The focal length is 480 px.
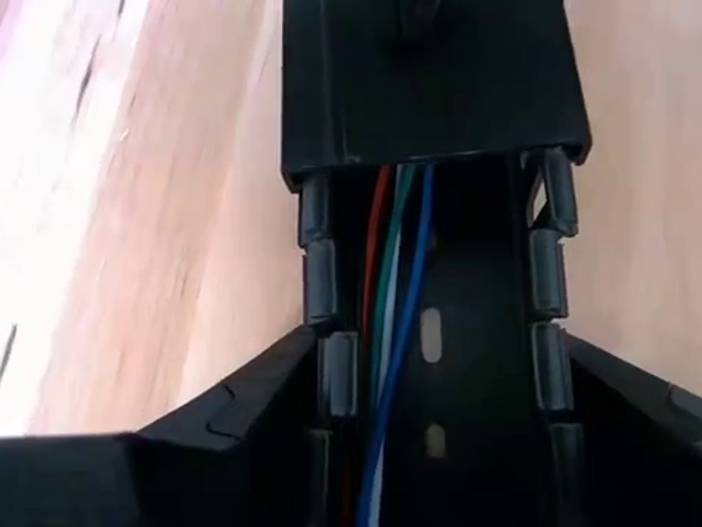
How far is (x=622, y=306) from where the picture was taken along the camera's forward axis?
0.111 m

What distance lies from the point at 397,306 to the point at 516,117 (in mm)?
43

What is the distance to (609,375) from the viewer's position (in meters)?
0.075

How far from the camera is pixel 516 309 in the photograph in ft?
0.303

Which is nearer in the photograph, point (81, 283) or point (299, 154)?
point (299, 154)

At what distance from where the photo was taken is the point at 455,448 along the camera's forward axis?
91 mm

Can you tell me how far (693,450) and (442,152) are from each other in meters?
0.061

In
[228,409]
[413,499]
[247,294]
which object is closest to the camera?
[228,409]

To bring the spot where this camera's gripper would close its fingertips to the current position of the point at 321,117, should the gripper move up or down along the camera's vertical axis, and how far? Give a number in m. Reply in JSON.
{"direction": "up", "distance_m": 0.048}

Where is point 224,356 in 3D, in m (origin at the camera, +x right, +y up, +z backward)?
(-0.033, -0.025, -0.128)

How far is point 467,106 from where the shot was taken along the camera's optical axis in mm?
90

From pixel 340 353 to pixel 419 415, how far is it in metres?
0.023

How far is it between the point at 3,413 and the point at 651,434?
0.162m

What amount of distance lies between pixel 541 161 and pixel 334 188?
40 millimetres

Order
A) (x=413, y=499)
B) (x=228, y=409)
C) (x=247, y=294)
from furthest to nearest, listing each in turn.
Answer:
(x=247, y=294)
(x=413, y=499)
(x=228, y=409)

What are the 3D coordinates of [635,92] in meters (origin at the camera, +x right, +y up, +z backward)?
(0.080, 0.048, -0.126)

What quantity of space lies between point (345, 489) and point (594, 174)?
0.100 meters

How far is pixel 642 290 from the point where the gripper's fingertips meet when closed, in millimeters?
54

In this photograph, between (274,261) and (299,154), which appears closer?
(299,154)

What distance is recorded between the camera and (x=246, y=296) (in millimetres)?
131

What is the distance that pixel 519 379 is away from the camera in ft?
0.297

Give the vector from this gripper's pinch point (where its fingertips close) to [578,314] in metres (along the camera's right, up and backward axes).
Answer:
(0.037, 0.008, -0.005)

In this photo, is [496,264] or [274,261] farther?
[274,261]

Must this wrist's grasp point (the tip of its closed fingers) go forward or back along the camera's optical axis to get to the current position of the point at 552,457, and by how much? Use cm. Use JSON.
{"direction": "back", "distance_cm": 3.2}

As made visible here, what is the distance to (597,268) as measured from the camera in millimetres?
115

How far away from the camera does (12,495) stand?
0.037 metres

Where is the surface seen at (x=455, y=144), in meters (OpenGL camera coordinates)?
(0.020, 0.022, -0.088)
